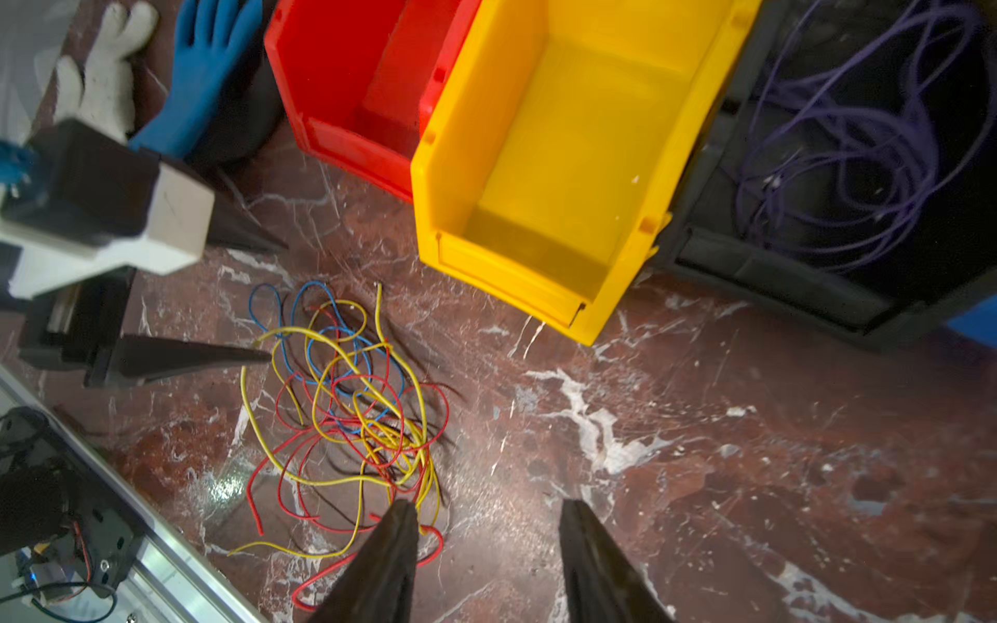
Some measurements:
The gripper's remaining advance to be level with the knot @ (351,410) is 14.7cm.
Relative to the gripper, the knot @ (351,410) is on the left.
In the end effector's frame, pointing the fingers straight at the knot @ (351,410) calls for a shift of 10.6cm to the left and 9.5cm down.
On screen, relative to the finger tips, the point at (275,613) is lower.
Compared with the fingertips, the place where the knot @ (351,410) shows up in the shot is higher.
